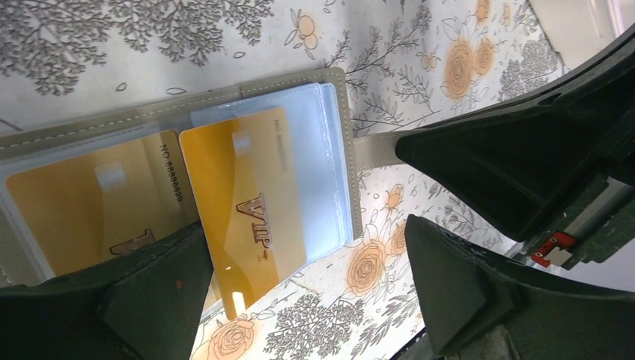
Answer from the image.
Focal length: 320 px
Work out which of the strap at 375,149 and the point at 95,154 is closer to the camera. The point at 95,154.
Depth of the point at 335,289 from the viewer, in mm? ~218 millimeters.
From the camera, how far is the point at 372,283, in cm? ~24.4 centimeters.
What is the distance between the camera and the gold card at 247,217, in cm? ~14.1 centimeters.
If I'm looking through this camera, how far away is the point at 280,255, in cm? ~15.8 centimeters.
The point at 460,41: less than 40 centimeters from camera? Yes.
